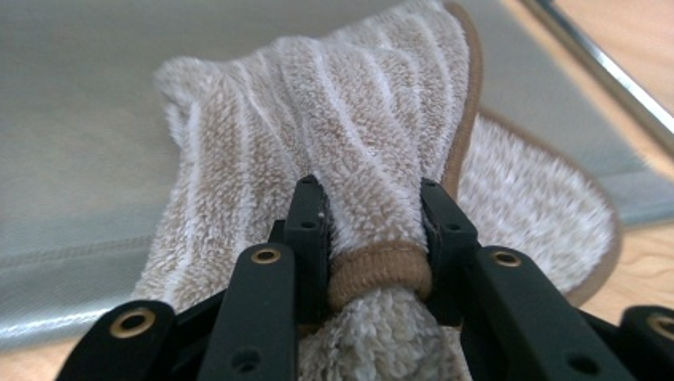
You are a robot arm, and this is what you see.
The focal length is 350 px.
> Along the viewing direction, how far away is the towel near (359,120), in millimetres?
The depth is 117 mm.
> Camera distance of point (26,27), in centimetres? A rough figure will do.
I'd say 18 cm.
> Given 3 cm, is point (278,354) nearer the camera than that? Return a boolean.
false
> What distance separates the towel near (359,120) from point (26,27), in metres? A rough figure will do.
It's about 0.19 m.
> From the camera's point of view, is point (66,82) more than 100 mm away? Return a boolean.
true
